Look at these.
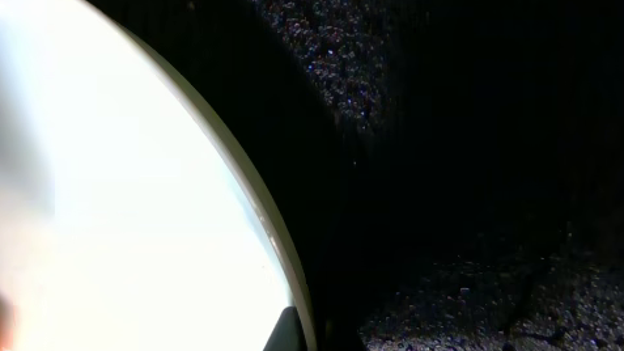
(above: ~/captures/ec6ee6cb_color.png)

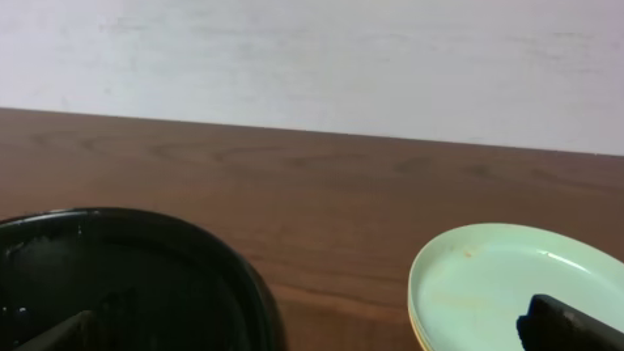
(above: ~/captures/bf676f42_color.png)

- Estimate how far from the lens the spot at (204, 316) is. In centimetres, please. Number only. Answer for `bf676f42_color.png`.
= 31
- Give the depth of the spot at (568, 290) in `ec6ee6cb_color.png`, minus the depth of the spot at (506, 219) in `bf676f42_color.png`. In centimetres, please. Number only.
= -36
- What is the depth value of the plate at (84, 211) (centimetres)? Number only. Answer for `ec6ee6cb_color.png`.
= 11
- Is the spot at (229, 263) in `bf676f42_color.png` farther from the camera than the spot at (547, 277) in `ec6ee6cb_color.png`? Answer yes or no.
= yes
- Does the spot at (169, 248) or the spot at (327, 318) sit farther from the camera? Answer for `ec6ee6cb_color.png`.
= spot at (169, 248)
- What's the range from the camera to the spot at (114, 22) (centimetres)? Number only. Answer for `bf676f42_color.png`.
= 61
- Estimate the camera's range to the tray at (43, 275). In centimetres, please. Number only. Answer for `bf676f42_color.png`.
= 35
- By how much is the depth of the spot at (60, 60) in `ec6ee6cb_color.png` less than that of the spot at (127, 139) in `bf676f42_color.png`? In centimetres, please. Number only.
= 51
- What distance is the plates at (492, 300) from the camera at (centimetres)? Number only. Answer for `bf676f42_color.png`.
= 32
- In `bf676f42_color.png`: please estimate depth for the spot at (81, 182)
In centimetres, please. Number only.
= 50
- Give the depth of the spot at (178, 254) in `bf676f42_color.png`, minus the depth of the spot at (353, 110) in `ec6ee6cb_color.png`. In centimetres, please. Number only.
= 29
